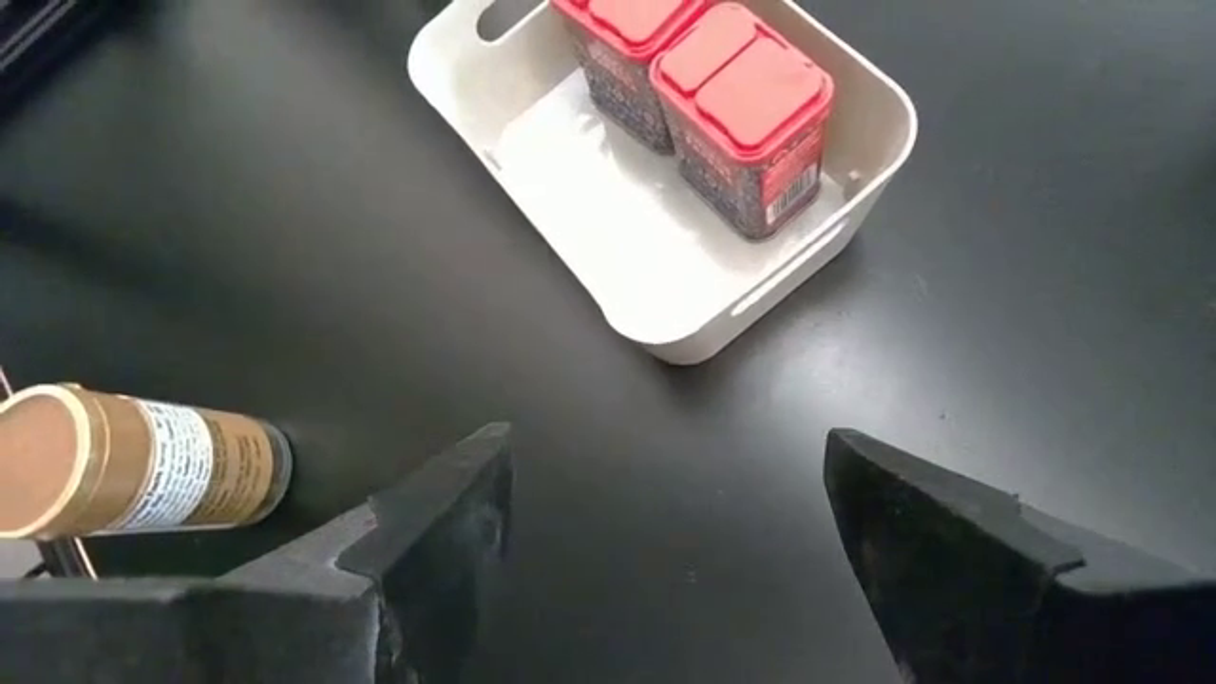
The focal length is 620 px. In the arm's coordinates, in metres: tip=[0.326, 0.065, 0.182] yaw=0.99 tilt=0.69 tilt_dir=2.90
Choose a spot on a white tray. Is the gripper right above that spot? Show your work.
White tray: pixel (681, 282)
Going straight down, the gripper lands at: (746, 495)
Gap right in the picture ≈ -0.026 m
Gap up in the picture ≈ 0.104 m
Picture right, in the arm's axes = (cos(yaw), sin(yaw)) = (cos(0.99), sin(0.99)) = (0.549, 0.836)
Picture up, in the arm's axes = (-sin(yaw), cos(yaw)) = (-0.836, 0.549)
Move = gap right × picture right + gap up × picture up = -0.026 × (0.549, 0.836) + 0.104 × (-0.836, 0.549) = (-0.101, 0.035) m
Target = tip + move = (0.326, 0.065) + (-0.101, 0.035) = (0.225, 0.100) m
Distance to move = √((-0.101)² + 0.035²) = 0.107 m
Lined up (within 0.02 m)? 0.107 ≥ 0.02, so no
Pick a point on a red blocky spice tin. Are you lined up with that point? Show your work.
Red blocky spice tin: pixel (745, 92)
Going straight down, the gripper lands at: (746, 495)
Gap right in the picture ≈ 0.014 m
Gap up in the picture ≈ 0.145 m
Picture right, in the arm's axes = (cos(yaw), sin(yaw)) = (cos(0.99), sin(0.99)) = (0.549, 0.836)
Picture up, in the arm's axes = (-sin(yaw), cos(yaw)) = (-0.836, 0.549)
Move = gap right × picture right + gap up × picture up = 0.014 × (0.549, 0.836) + 0.145 × (-0.836, 0.549) = (-0.114, 0.091) m
Target = tip + move = (0.326, 0.065) + (-0.114, 0.091) = (0.212, 0.156) m
Distance to move = √((-0.114)² + 0.091²) = 0.146 m
Lined up (within 0.02 m)? 0.146 ≥ 0.02, so no
